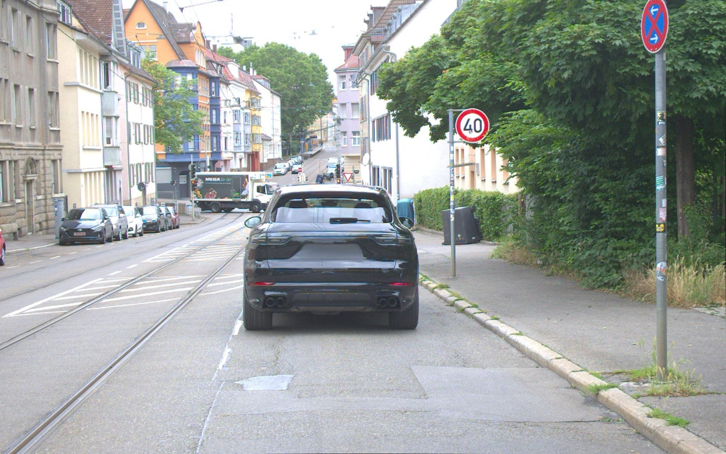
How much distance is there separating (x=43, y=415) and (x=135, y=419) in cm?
74

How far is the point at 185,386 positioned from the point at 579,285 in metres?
10.5

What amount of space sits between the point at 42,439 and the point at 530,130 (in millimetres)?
14584

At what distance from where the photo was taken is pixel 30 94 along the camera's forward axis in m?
56.5

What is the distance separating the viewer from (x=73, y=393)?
10164 millimetres

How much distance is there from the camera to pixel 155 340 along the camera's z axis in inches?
560

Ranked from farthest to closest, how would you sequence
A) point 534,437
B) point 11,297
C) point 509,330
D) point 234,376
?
point 11,297
point 509,330
point 234,376
point 534,437

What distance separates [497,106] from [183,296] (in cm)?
756

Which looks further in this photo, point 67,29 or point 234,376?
point 67,29

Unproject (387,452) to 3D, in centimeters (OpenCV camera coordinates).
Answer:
(16, 136, 774)

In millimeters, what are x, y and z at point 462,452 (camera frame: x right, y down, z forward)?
(616, 1382, 7851)

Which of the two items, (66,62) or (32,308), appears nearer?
(32,308)

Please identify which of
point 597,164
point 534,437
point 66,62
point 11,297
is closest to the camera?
point 534,437

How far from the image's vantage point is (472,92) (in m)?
23.3

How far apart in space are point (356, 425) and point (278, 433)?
21.0 inches

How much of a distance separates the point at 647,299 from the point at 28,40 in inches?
1754

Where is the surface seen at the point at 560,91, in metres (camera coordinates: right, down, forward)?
(2.65, -1.72, 17.15)

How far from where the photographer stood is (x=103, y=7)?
78082 mm

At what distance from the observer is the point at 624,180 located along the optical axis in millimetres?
18822

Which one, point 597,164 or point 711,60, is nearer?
point 711,60

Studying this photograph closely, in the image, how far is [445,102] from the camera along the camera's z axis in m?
23.7

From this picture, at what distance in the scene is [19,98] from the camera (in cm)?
5224

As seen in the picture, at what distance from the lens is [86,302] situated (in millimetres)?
19290
